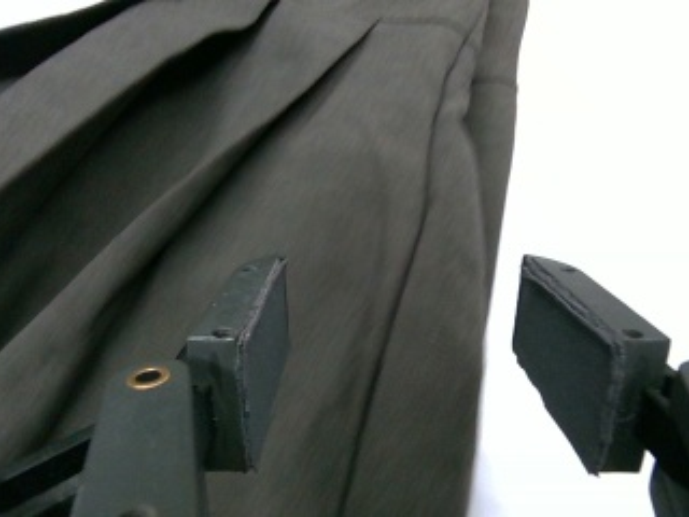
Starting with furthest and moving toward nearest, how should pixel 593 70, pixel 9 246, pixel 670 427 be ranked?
pixel 593 70, pixel 9 246, pixel 670 427

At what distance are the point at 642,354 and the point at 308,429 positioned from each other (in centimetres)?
10.5

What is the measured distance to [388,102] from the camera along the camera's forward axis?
8.53 inches

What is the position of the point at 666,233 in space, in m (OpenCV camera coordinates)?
(0.142, -0.011, 0.200)

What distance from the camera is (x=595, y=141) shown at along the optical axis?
0.236 meters

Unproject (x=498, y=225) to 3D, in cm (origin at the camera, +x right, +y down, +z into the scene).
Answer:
(6.7, -1.4, 20.1)

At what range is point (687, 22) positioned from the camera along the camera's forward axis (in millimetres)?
298

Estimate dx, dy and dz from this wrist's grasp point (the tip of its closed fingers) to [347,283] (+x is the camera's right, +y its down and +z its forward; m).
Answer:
(-0.011, 0.003, 0.065)

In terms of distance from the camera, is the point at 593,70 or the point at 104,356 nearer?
the point at 104,356

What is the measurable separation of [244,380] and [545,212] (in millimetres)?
180

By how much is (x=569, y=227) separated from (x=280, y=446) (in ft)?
0.500

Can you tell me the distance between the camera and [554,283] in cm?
8.9

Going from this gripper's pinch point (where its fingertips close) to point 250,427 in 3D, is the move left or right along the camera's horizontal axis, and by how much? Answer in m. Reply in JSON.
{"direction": "left", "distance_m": 0.028}

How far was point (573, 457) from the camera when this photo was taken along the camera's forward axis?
0.150 m

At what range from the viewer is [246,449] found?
7.4 centimetres

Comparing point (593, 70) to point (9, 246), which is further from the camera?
point (593, 70)

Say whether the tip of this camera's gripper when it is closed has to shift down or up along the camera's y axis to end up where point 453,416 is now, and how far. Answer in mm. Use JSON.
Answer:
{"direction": "down", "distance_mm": 44}

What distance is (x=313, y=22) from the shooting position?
0.808ft

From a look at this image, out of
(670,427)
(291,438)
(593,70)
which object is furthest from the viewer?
(593,70)

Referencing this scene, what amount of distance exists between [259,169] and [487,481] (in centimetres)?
14.8

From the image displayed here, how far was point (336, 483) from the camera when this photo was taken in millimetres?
138

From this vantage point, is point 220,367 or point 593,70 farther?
point 593,70

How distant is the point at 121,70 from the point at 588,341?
8.56 inches

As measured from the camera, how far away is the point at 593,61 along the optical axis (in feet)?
0.908

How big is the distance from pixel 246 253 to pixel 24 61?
173 millimetres

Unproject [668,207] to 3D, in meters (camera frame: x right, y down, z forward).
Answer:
(0.149, -0.023, 0.209)

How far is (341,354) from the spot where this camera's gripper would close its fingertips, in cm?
6.1
